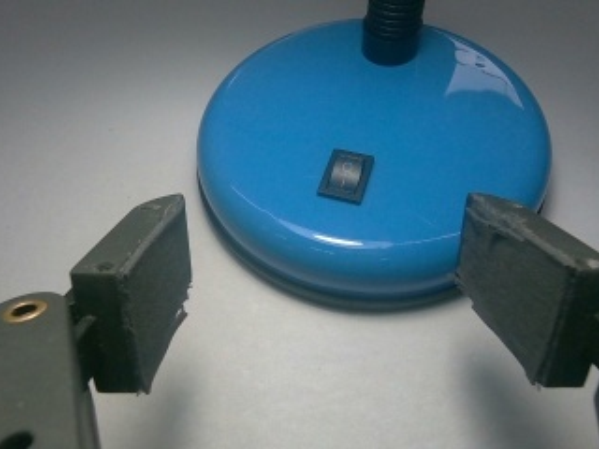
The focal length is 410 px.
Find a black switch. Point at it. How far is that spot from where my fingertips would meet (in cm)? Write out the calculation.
Where the fingertips would meet: pixel (327, 247), depth: about 11.2 cm
Black switch: pixel (345, 174), depth: about 14.0 cm
Ahead = object depth - fingertip depth = 14.0 - 11.2 = 2.8 cm
Right of the fingertips: about 0.8 cm
Down from the fingertips: about -2.3 cm
Total distance = sqrt(ahead^2 + right^2 + down^2) = sqrt(2.8^2 + 0.8^2 + (-2.3)^2) = 3.7 cm
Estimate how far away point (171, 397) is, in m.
0.129
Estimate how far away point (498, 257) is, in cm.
8.5
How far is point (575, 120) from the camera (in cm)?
18.4
